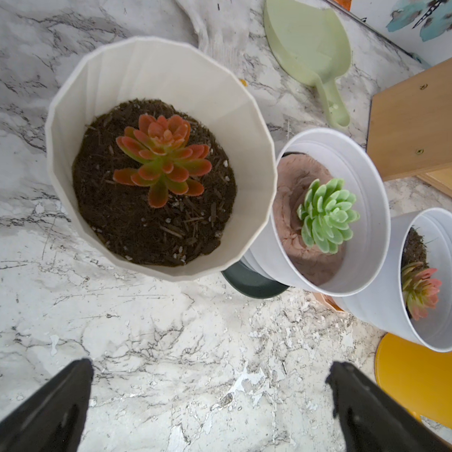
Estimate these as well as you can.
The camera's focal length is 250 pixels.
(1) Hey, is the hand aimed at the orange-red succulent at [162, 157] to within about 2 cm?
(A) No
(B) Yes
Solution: A
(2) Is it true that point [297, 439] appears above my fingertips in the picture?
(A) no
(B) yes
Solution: A
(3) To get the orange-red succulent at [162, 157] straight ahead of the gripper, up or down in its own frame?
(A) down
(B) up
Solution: B
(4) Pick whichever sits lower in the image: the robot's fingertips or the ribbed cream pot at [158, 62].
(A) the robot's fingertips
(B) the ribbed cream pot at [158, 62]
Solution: A
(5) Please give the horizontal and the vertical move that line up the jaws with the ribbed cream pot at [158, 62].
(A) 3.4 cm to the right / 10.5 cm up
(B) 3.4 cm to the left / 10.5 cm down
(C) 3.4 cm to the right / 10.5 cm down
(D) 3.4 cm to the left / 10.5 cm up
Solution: D
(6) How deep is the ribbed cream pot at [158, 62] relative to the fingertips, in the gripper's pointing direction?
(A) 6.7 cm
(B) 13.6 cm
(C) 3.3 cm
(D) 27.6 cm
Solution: B
